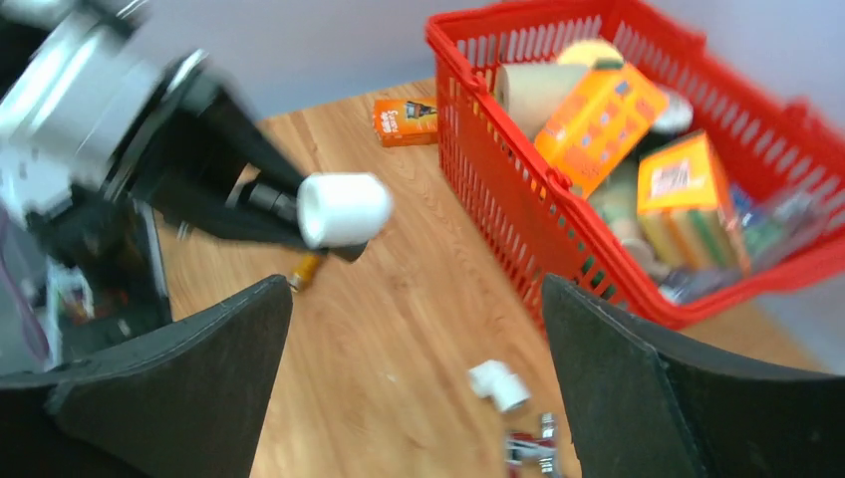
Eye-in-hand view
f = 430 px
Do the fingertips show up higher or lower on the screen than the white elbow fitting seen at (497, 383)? higher
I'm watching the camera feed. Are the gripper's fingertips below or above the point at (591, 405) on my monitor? above
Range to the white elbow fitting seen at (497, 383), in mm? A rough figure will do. 464 millimeters
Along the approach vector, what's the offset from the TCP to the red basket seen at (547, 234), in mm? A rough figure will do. 193 millimeters
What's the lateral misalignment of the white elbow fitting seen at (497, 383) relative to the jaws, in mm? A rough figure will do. 92 millimeters right
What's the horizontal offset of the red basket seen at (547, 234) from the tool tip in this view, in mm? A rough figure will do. 134 millimeters right
